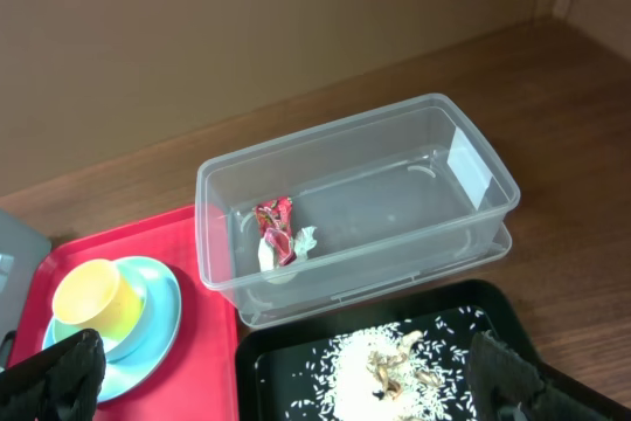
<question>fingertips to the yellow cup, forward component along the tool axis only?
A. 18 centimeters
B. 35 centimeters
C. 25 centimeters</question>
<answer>C</answer>
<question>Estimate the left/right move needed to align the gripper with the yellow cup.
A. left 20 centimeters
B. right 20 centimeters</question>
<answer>A</answer>
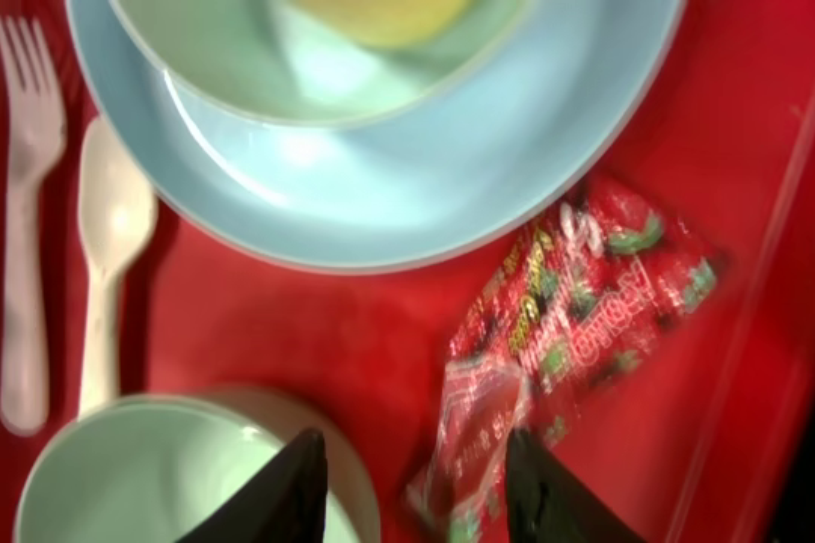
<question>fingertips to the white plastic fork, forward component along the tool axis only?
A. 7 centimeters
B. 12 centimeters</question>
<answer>B</answer>
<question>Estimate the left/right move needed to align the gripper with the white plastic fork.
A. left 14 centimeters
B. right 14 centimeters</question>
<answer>A</answer>
